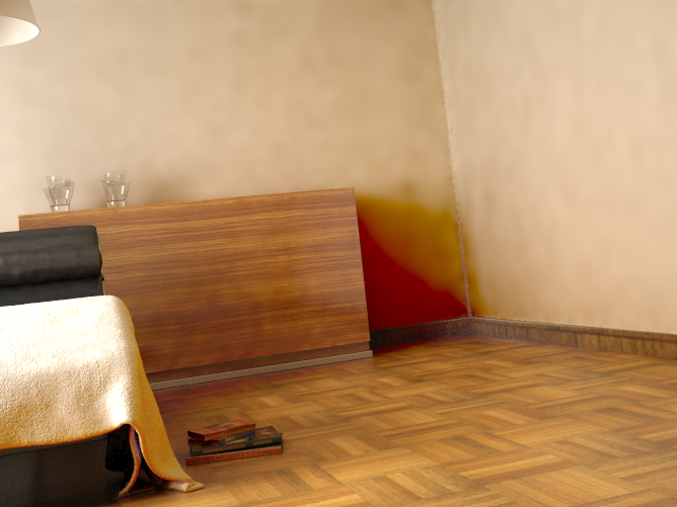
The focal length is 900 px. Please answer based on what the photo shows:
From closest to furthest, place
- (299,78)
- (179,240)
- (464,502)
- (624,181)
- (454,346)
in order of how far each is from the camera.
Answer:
1. (464,502)
2. (624,181)
3. (179,240)
4. (454,346)
5. (299,78)

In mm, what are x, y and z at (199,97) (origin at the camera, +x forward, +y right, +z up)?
(4973, -781, 872)

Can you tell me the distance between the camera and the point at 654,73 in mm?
3496

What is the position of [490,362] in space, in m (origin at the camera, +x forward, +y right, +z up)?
(4.09, 0.68, -0.49)

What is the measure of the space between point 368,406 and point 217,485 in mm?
1003

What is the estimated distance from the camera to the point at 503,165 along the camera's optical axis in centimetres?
480

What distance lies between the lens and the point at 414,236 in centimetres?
532

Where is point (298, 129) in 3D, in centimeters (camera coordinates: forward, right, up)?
(514, -23, 72)

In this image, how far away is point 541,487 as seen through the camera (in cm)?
206

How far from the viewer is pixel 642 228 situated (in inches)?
146

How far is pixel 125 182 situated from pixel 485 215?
199cm

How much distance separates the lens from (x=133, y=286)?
4.42 m

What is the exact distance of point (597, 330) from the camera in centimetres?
412

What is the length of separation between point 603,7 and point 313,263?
193cm

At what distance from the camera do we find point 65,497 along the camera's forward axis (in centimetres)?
249

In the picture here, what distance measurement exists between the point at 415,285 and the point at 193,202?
1.50m

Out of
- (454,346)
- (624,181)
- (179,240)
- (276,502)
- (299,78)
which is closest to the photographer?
(276,502)

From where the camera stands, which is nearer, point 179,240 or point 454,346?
point 179,240

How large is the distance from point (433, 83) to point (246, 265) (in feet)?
5.63

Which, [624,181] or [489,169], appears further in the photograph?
[489,169]

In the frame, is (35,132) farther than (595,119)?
Yes

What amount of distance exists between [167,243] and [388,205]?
142 cm

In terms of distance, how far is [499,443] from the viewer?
2519mm
